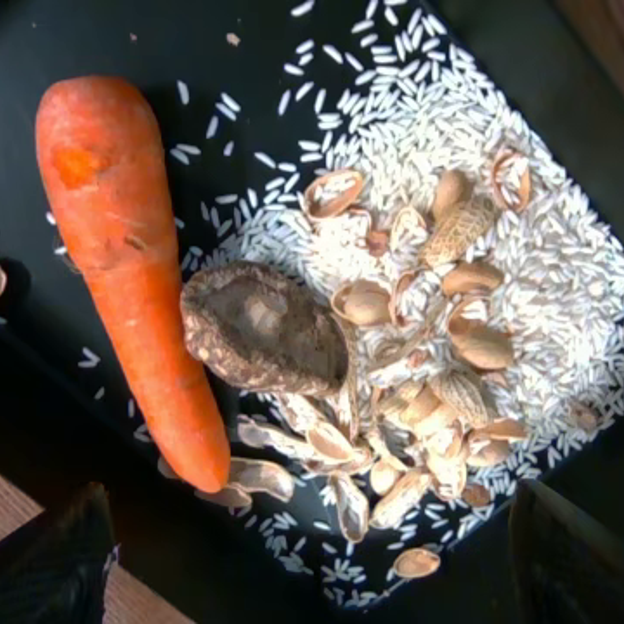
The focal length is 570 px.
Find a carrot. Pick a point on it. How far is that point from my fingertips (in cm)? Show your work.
Where the fingertips would meet: pixel (309, 512), depth ~ 9.5 cm
Carrot: pixel (99, 148), depth ~ 14.1 cm
Forward = object depth - fingertip depth = 14.1 - 9.5 = 4.6 cm
Right of the fingertips ~ -5.3 cm
Down from the fingertips ~ -7.5 cm
Distance = sqrt(forward**2 + right**2 + down**2) = sqrt(4.6**2 + (-5.3)**2 + (-7.5)**2) = 10.3 cm
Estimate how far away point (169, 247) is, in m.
0.160
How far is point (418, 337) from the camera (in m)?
0.170
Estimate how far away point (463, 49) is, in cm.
16.4
